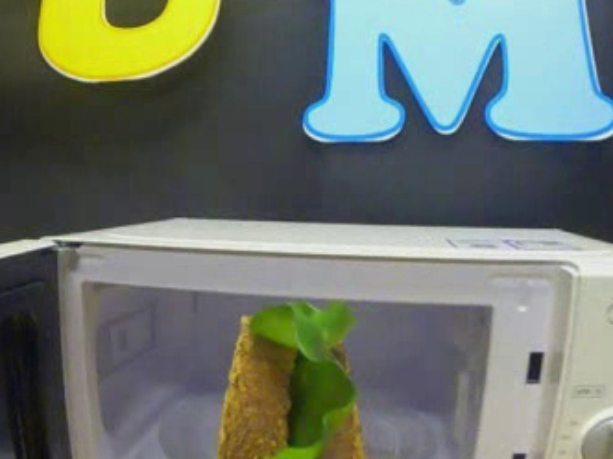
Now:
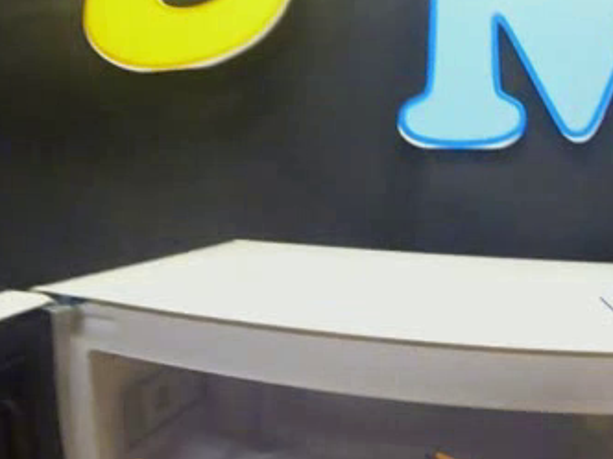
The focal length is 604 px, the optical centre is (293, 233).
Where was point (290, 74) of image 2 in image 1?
[213, 84]
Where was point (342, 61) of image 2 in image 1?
[257, 73]
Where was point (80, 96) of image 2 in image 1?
[28, 102]
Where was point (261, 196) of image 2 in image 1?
[190, 184]
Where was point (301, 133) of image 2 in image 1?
[223, 132]
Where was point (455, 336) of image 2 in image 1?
[335, 254]
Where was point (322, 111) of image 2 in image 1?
[239, 114]
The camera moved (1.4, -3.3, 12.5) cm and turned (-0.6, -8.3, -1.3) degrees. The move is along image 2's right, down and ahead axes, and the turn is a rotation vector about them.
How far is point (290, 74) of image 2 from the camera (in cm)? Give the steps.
Same point in image 1: (213, 84)
Lens distortion: too large to triangulate
Depth by eye ≈ 56.0 cm
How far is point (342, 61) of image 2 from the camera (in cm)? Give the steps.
Same point in image 1: (257, 73)
Lens distortion: too large to triangulate
Depth by eye ≈ 54.1 cm
